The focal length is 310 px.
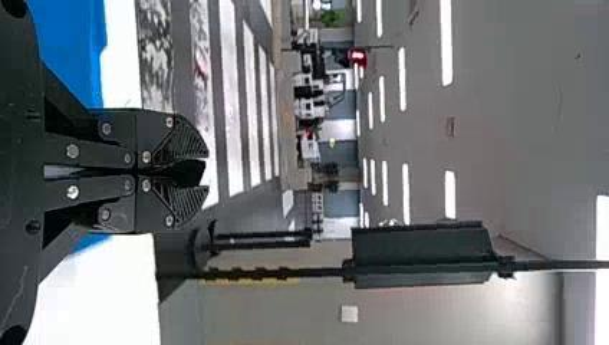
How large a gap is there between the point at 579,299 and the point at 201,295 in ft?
8.694

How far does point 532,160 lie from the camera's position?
8.132ft

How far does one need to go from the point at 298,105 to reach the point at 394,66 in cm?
309.2

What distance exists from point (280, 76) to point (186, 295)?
5.482 meters

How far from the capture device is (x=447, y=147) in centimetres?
424.7

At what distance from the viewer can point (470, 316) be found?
2.255 meters

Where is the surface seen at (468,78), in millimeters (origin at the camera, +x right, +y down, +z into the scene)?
(1875, -1064, 3531)

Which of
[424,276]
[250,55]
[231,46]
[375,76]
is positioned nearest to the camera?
[424,276]

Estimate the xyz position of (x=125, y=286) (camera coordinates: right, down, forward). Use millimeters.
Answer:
(-264, 170, 454)

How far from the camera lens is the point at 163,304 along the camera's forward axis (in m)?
1.890

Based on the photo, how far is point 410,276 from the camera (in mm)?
1614

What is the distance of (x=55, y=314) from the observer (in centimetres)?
34.0

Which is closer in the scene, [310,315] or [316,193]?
[310,315]

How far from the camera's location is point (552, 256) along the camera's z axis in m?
2.289

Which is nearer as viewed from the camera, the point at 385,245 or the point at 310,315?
the point at 385,245

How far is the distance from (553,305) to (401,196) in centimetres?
453.0

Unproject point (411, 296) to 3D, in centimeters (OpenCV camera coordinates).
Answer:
(78.9, 93.2, 229.3)

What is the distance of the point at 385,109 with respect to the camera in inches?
321.07

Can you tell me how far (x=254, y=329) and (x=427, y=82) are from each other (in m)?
4.368

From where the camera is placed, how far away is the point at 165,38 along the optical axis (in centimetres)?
205.9

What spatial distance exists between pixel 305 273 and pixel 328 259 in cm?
100.5

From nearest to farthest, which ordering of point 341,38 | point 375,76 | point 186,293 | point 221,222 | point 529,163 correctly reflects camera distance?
1. point 186,293
2. point 529,163
3. point 221,222
4. point 375,76
5. point 341,38

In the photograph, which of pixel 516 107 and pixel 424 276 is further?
pixel 516 107
